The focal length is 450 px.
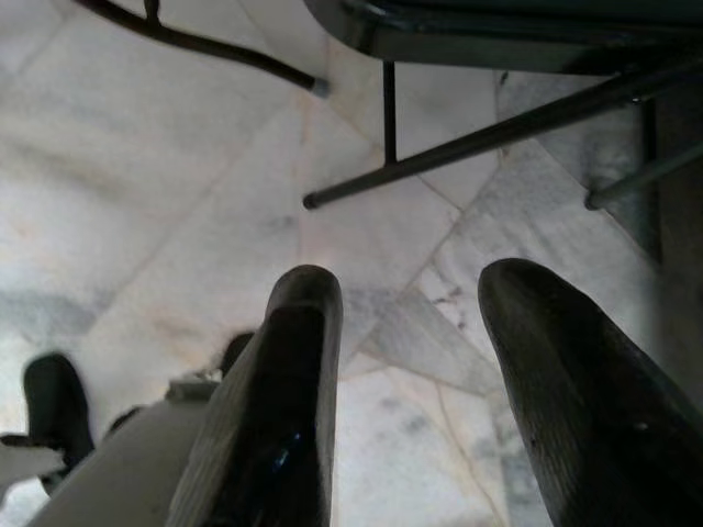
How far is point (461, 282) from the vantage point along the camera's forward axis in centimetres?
67.9

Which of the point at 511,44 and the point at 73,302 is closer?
the point at 511,44

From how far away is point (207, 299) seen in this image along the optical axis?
648 mm

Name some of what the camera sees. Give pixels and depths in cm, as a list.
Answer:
- tiled floor [133,165]: 65.0 cm

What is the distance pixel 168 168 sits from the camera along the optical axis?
2.138 feet

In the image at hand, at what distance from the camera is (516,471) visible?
0.674 m

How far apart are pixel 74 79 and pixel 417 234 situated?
1.837 ft

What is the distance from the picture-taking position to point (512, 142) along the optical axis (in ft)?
1.258

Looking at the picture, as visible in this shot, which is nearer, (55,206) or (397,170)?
(397,170)

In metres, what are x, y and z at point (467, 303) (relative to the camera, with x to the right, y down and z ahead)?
(0.174, 0.066, 0.680)

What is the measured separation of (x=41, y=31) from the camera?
0.652 metres

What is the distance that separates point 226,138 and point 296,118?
107 millimetres

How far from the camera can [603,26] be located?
27.3 cm

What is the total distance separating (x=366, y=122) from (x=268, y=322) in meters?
0.635

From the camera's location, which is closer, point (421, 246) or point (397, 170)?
point (397, 170)

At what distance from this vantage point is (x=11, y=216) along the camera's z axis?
2.102 feet

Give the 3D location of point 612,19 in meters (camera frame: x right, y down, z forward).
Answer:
(0.159, -0.148, 0.272)

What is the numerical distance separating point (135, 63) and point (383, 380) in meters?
0.601
